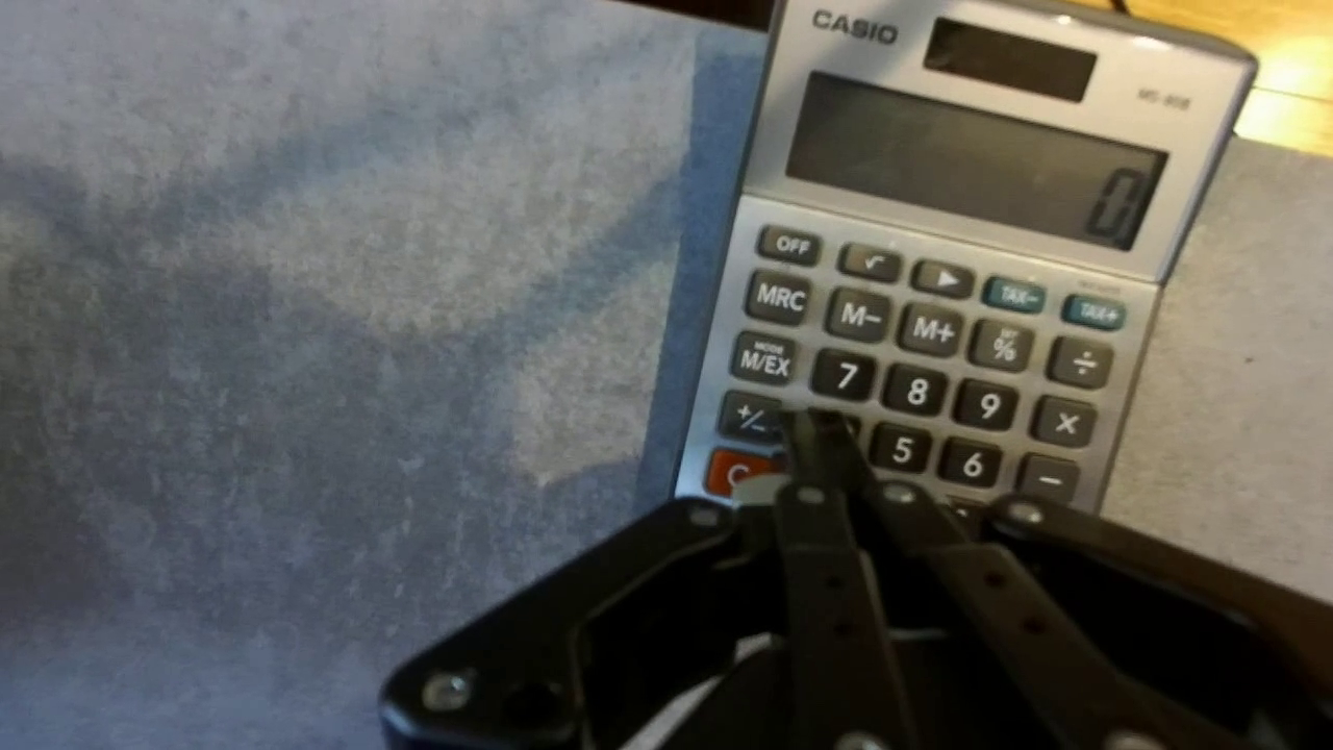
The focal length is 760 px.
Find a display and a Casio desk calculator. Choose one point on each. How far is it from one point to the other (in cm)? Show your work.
Display: pixel (890, 144), depth ≈ 17.1 cm
Casio desk calculator: pixel (987, 133), depth ≈ 17.0 cm
Gap across the image ≈ 2.1 cm
Depth gap = 17.1 - 17.0 = 0.1 cm
Total distance = √(gap across the image² + depth gap²) = √(2.1² + 0.1²) = 2.1 cm
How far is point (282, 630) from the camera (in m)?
0.19
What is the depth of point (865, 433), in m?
0.18
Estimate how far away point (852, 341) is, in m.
0.18
